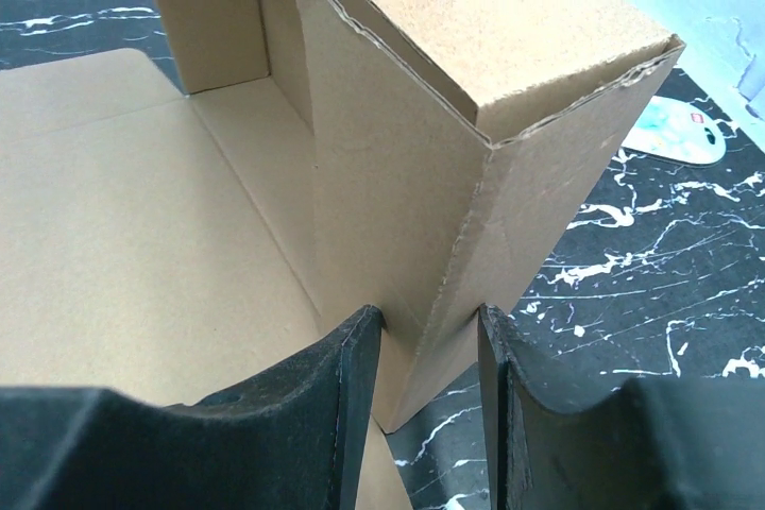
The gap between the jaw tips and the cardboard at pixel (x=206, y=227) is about 17.5 centimeters.
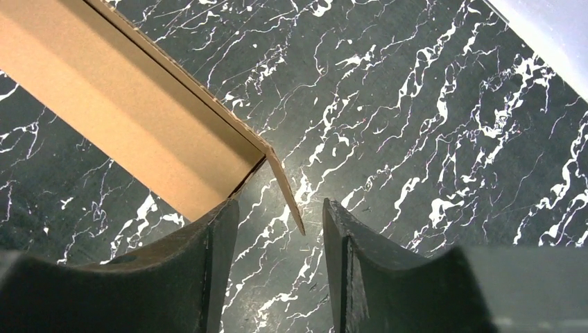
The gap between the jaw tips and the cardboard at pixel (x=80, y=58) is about 14.2 centimeters.
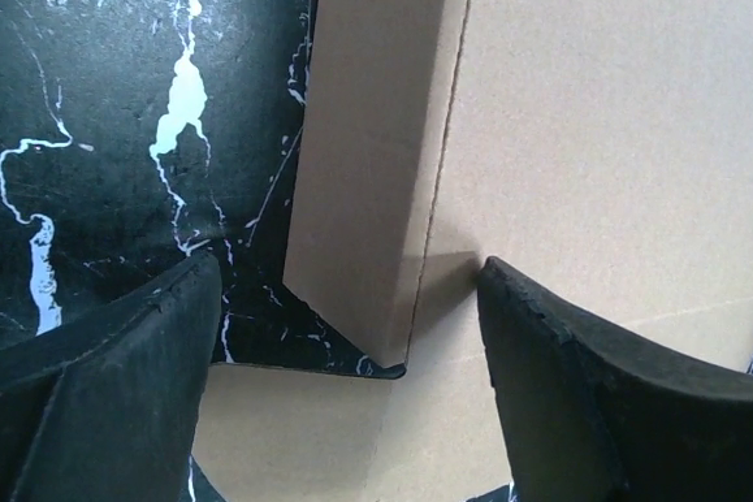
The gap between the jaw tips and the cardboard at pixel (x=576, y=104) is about 7.8 centimeters.
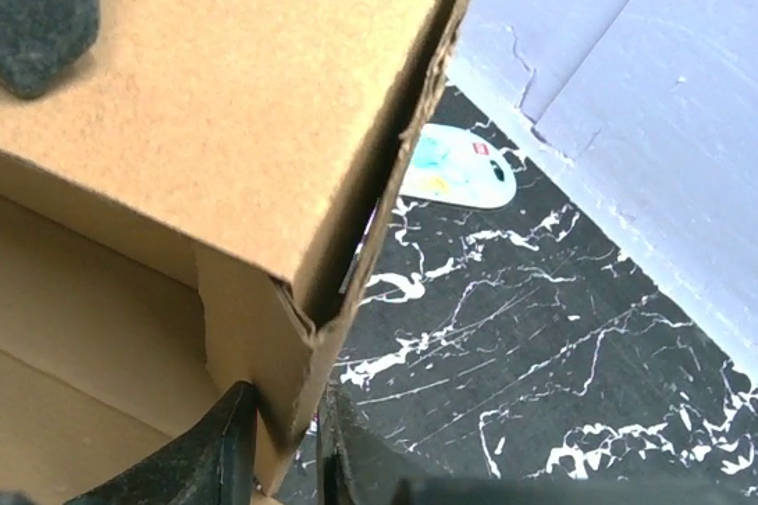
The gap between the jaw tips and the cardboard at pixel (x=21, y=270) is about 13.1 centimeters.
